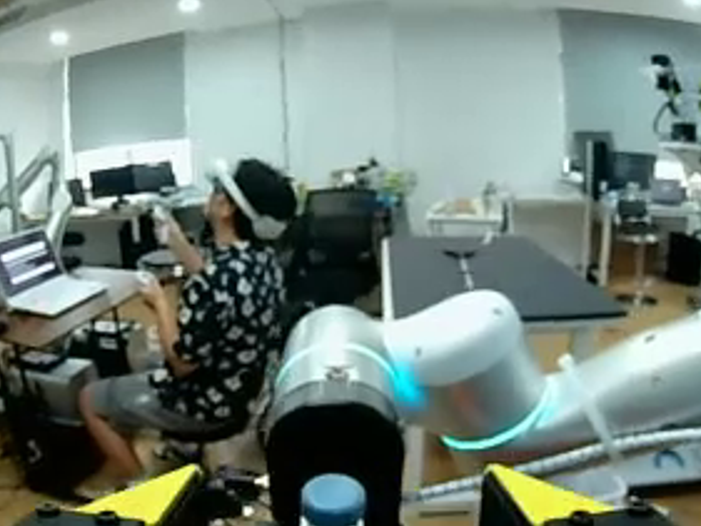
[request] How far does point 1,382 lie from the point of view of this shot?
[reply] 162.9 cm
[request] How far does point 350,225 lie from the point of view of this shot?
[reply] 294.0 cm
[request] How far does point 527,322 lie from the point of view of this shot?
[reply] 142.3 cm
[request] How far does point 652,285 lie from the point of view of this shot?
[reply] 415.4 cm
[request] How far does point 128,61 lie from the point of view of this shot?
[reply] 507.6 cm
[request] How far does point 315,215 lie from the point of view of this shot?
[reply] 302.5 cm
